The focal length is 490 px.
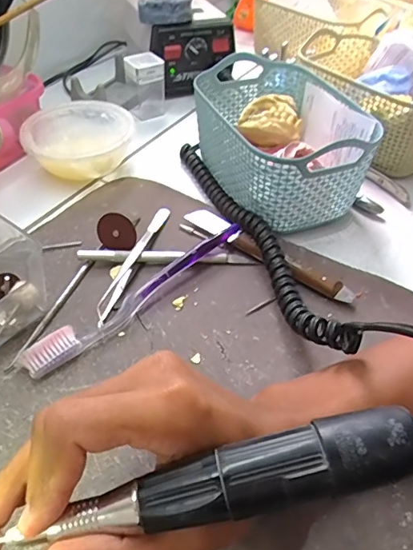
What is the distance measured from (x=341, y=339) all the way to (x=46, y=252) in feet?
0.775

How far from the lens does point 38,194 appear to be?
1.459 feet

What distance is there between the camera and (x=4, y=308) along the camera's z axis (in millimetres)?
326

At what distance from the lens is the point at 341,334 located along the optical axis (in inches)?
10.89

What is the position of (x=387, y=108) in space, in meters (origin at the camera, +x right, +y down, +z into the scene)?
(0.162, -0.149, 0.428)

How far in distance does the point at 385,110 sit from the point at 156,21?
0.874 ft

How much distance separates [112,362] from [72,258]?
0.104 m

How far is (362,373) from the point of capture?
10.48 inches

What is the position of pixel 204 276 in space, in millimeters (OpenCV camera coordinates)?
(-1, 1, 374)

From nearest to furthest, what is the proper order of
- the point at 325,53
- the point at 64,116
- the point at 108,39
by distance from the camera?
the point at 64,116 < the point at 325,53 < the point at 108,39

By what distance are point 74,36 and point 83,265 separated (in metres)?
0.450

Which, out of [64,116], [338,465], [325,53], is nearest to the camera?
[338,465]

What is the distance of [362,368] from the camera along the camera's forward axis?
0.270 meters

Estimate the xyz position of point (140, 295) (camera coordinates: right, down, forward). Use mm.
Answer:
(-47, 14, 344)

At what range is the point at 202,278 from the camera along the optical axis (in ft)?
1.221

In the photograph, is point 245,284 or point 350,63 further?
point 350,63

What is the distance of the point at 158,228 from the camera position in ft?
1.333

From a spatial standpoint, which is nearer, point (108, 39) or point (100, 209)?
point (100, 209)

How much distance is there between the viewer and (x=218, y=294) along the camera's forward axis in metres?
0.364

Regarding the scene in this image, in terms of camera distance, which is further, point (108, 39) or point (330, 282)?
point (108, 39)

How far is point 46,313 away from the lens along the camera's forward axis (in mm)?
338

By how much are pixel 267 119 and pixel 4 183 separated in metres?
0.245

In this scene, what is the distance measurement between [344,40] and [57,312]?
0.424 metres
